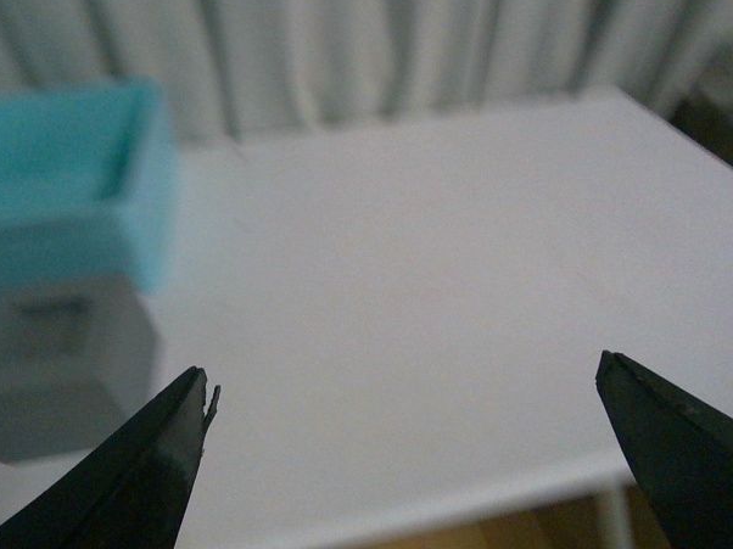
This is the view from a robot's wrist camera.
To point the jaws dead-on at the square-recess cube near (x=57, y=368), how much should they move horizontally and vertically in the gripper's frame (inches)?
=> 7.2 in left; 5.3 in down
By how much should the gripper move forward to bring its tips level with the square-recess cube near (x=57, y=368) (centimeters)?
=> 14.6 cm
